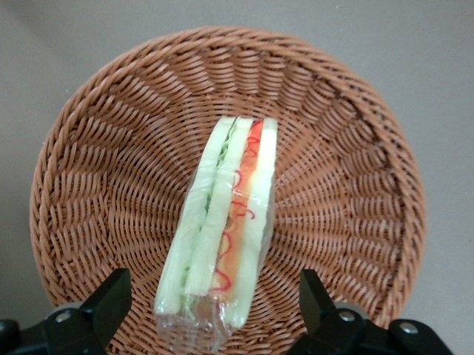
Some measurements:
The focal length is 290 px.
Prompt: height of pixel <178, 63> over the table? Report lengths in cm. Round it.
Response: 4cm

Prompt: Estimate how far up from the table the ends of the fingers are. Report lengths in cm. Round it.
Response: 10cm

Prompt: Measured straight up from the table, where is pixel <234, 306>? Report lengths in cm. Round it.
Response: 12cm

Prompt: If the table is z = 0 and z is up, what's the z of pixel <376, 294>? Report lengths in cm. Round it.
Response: 5cm

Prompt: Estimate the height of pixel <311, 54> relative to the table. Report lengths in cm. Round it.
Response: 5cm

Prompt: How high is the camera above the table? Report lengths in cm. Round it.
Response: 26cm

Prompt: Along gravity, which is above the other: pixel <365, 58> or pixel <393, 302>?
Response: Pixel <393, 302>

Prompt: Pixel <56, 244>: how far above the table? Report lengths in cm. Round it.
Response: 5cm

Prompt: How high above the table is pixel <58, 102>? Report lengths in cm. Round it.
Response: 0cm

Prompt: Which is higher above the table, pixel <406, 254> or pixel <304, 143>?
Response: Pixel <406, 254>

